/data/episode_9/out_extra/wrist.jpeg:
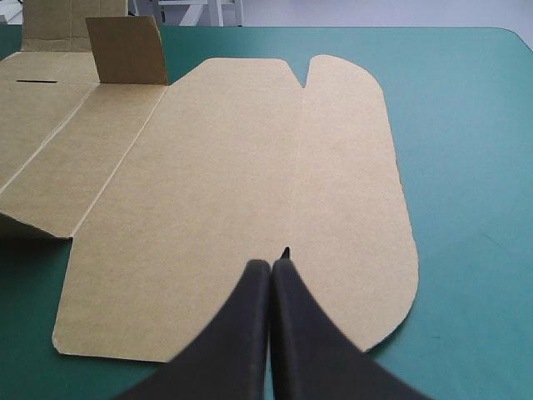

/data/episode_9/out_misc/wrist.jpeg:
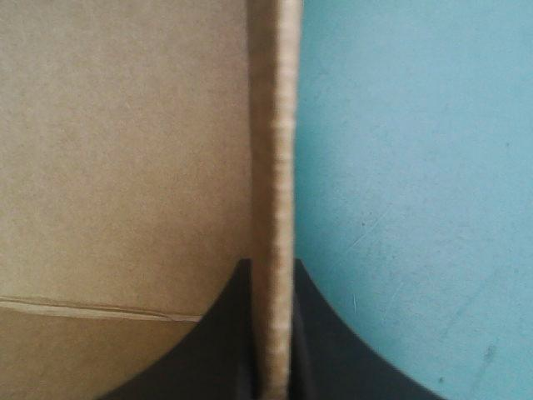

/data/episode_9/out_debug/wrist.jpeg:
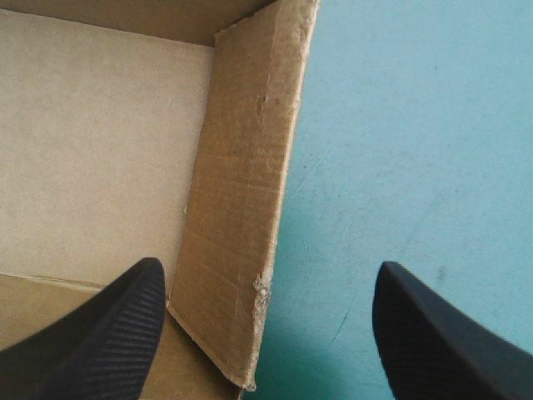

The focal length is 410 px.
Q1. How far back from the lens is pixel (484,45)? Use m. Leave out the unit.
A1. 0.292

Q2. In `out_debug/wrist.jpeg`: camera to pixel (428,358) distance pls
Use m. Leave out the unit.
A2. 0.087

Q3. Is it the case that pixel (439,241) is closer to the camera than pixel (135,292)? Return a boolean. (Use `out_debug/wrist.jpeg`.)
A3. False

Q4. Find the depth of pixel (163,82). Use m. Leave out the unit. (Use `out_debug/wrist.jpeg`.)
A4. 0.267

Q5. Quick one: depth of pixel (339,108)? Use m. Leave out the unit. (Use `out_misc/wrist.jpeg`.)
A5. 0.318

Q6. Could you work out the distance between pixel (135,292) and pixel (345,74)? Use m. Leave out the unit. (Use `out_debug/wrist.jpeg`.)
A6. 0.232

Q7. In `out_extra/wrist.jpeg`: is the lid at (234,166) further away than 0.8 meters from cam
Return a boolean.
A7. False

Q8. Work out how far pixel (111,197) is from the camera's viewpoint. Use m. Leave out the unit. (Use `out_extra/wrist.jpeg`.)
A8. 0.369

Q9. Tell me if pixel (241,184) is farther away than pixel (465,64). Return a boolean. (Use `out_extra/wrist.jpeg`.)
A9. False

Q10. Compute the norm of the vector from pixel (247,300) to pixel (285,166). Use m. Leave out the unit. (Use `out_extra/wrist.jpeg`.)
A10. 0.319

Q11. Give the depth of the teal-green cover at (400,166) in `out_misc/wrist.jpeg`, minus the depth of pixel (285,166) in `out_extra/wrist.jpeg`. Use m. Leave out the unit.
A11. -0.102

